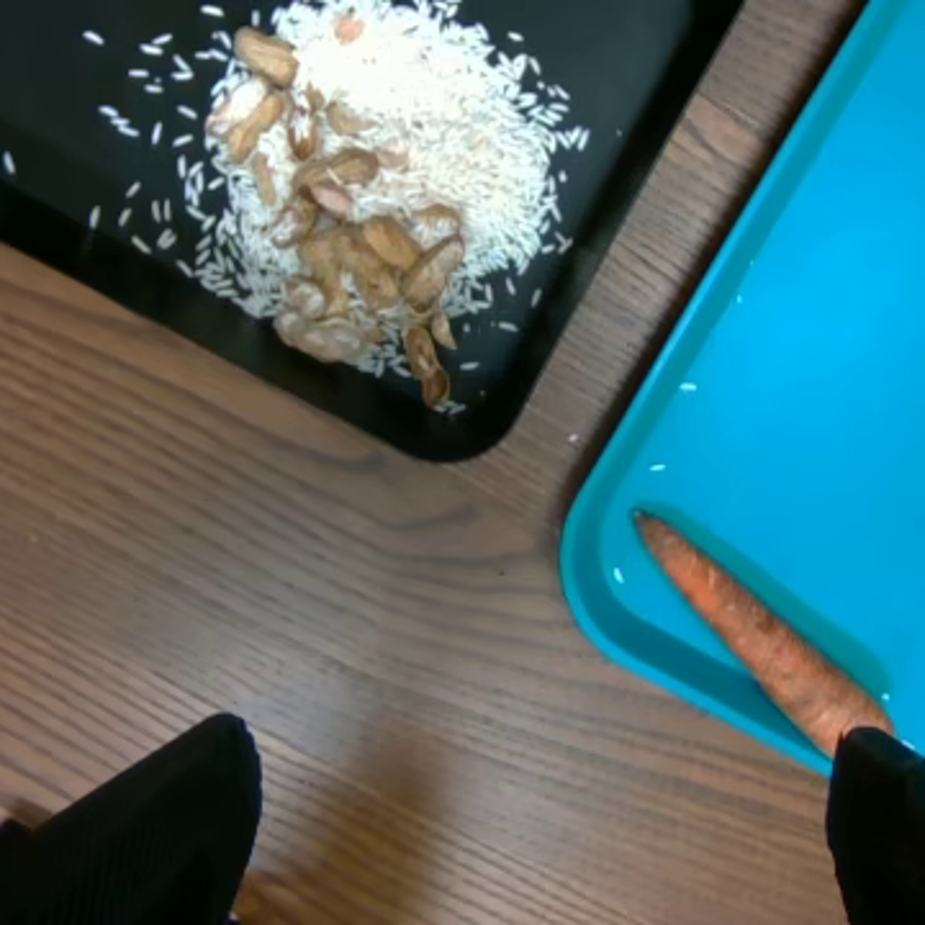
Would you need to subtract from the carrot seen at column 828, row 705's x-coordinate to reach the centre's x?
yes
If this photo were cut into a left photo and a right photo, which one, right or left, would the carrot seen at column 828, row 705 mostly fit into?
right
